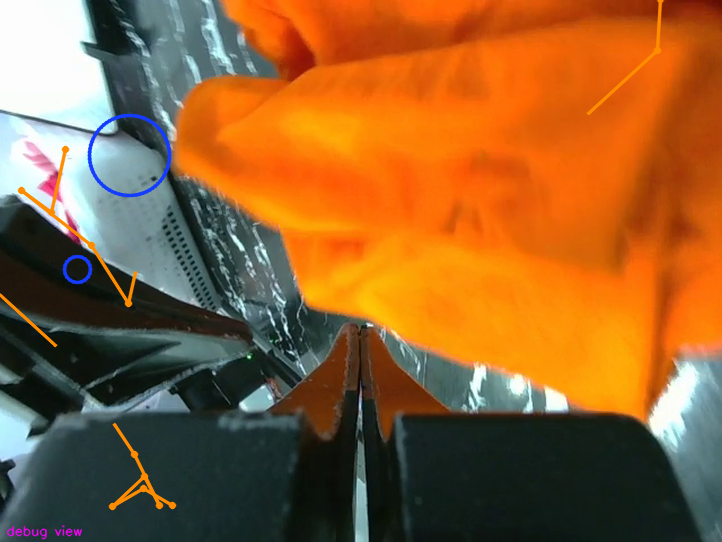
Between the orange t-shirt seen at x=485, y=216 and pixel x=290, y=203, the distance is 7 cm.
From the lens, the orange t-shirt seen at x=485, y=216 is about 14 cm away.
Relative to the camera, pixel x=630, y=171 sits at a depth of 12 cm.
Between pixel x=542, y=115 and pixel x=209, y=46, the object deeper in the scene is pixel x=209, y=46.
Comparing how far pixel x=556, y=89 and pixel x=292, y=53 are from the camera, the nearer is pixel x=556, y=89.
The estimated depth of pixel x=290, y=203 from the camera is 17 cm.
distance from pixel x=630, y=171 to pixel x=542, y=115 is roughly 3 cm
